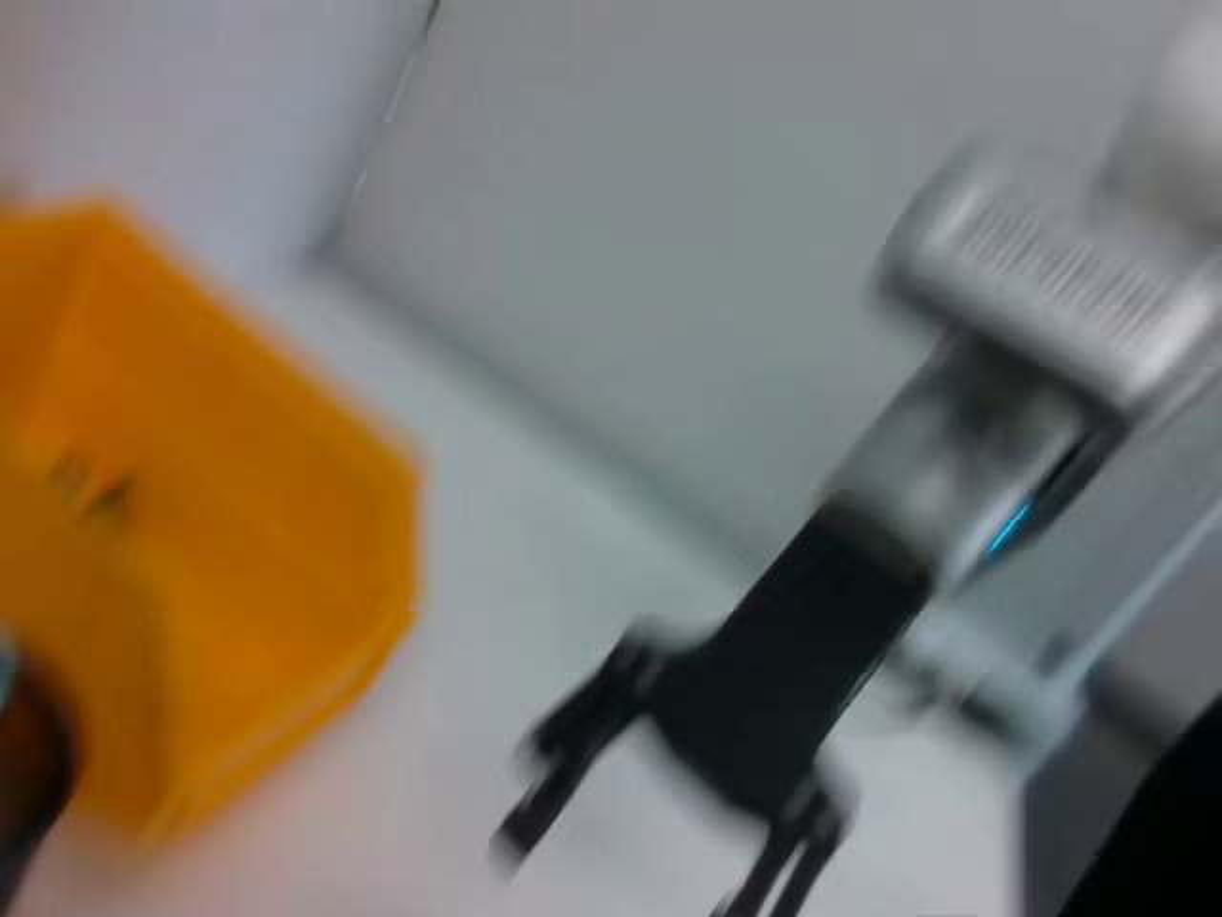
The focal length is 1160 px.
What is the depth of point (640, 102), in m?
0.73
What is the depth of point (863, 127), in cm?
69.4
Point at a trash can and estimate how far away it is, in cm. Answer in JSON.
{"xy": [172, 518], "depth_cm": 51.7}
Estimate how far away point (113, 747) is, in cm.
38.3
